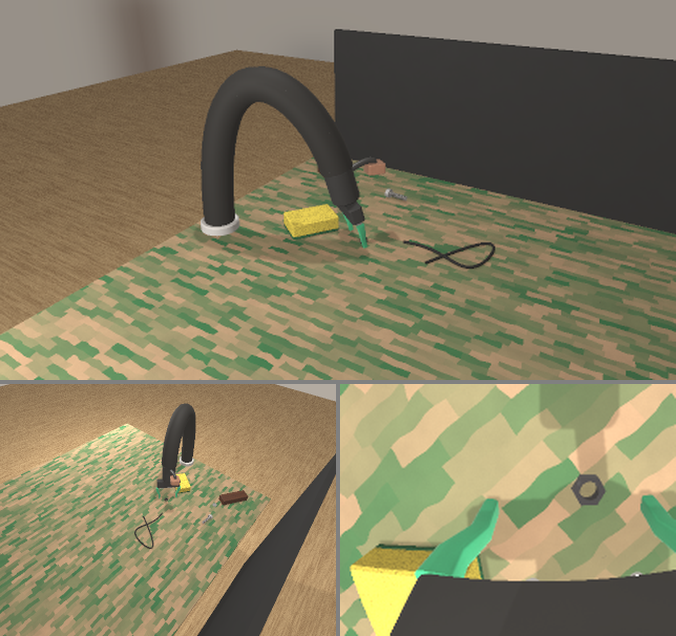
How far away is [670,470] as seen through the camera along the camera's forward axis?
143mm

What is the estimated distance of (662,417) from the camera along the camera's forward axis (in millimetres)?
134

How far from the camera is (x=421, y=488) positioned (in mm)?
162

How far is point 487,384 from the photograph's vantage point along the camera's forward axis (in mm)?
140

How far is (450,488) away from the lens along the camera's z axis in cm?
16.0
